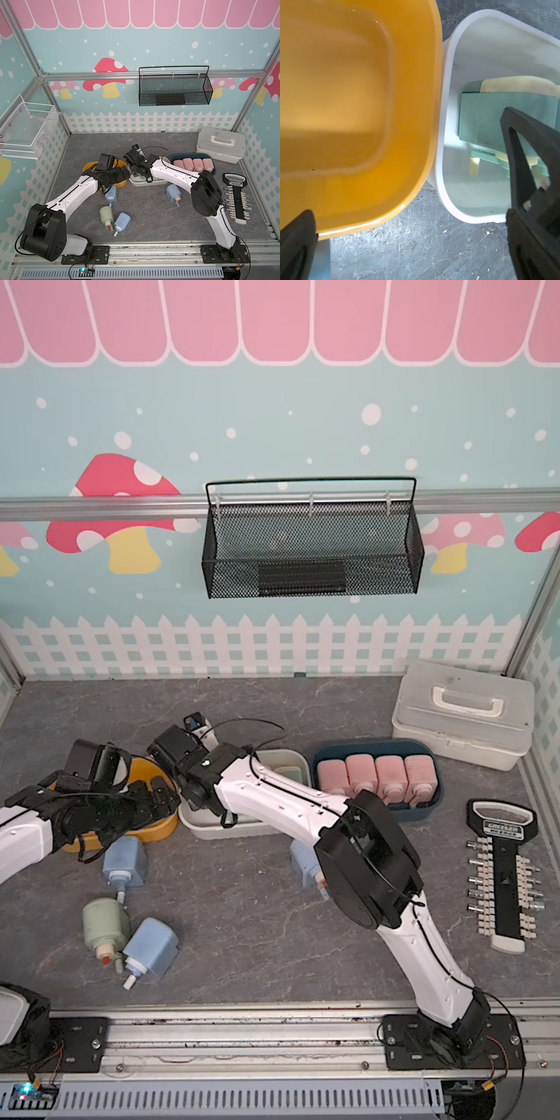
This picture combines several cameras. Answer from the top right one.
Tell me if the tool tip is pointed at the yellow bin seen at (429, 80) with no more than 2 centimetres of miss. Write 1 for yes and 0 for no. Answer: 0
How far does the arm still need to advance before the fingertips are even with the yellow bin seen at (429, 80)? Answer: Something like 0.070 metres.
